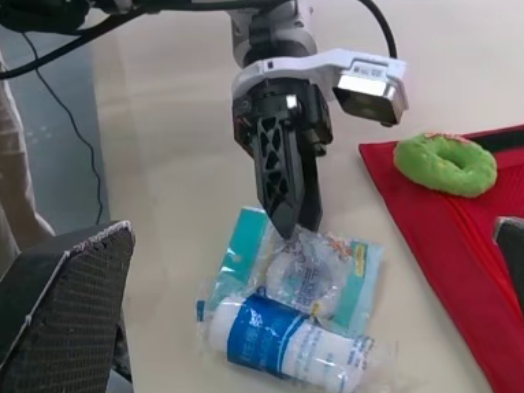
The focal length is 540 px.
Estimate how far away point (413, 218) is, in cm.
37.5
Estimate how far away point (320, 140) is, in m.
0.360
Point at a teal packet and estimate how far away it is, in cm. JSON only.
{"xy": [319, 274], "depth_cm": 33.9}
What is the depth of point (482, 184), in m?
0.375
